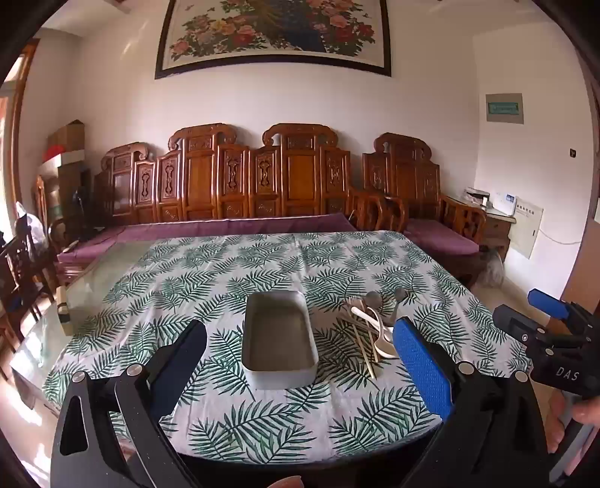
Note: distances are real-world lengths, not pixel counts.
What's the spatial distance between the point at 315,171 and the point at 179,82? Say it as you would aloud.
one hundred twenty-nine centimetres
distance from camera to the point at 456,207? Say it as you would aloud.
one hundred forty-one centimetres
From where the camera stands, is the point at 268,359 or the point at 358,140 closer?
the point at 268,359
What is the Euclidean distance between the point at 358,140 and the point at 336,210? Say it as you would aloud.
fifty-seven centimetres
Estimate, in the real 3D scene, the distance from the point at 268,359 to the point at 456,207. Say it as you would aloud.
one hundred sixty-nine centimetres
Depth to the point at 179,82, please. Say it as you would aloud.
one hundred nineteen centimetres
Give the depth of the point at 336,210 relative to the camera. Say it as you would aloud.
one hundred sixty-one centimetres
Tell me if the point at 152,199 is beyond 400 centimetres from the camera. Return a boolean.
false
